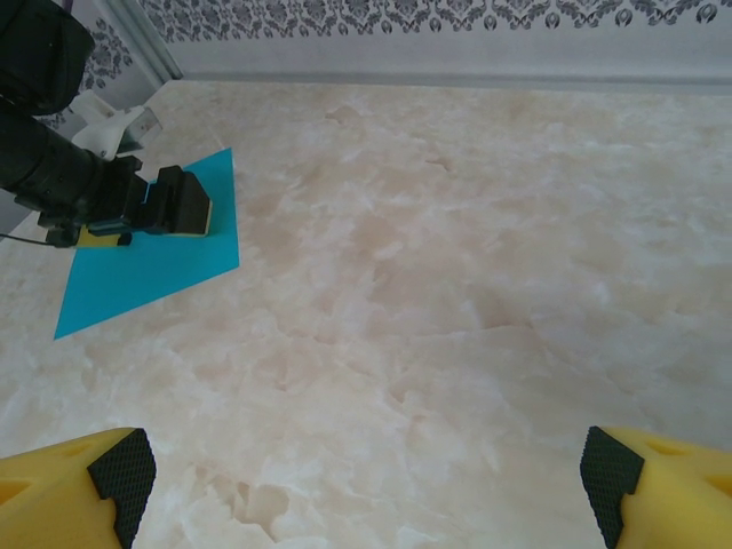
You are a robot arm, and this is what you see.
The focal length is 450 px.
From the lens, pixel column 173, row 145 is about 57.8 cm away.
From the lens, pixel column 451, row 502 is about 25.0 cm away.
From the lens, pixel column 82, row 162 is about 34.9 cm away.
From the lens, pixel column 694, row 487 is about 6.4 cm away.
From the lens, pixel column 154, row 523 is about 29.2 cm away.
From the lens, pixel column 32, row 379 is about 40.4 cm away.
